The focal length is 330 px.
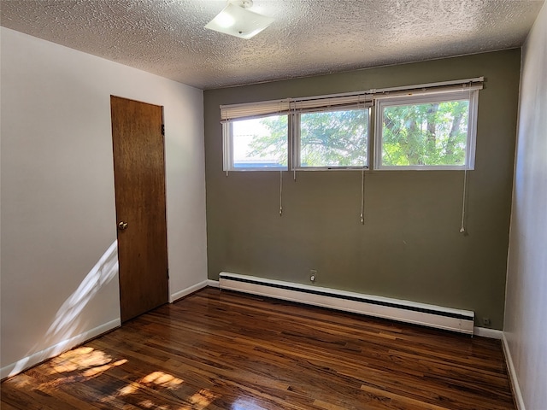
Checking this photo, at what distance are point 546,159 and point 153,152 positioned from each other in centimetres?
327

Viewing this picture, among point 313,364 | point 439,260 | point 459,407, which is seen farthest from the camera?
point 439,260

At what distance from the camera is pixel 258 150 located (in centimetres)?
397

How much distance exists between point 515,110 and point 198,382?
3.26m

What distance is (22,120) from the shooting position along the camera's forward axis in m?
2.44

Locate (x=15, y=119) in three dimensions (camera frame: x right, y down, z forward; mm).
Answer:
(-1846, -615, 2395)

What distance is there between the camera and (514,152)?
277 centimetres

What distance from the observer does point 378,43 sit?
2625 millimetres

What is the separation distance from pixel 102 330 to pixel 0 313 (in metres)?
0.91

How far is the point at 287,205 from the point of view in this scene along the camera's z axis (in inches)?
150

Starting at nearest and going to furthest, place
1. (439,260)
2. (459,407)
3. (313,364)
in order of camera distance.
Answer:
(459,407), (313,364), (439,260)

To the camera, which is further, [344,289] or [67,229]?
[344,289]

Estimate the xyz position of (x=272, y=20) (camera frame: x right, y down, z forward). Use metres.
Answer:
(-0.01, -1.08, 1.97)

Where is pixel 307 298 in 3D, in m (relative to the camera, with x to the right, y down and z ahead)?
(0.37, 1.04, 3.70)

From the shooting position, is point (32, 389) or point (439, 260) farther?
point (439, 260)

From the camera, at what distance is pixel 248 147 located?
4039 mm

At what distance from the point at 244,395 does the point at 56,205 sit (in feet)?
6.73

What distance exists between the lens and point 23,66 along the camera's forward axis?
2.43 m

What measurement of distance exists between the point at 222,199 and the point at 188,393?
2.38 metres

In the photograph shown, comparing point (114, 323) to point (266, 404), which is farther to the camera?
point (114, 323)

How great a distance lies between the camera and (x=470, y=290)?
9.91ft

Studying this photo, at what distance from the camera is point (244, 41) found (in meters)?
2.57

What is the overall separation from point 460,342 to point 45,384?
128 inches
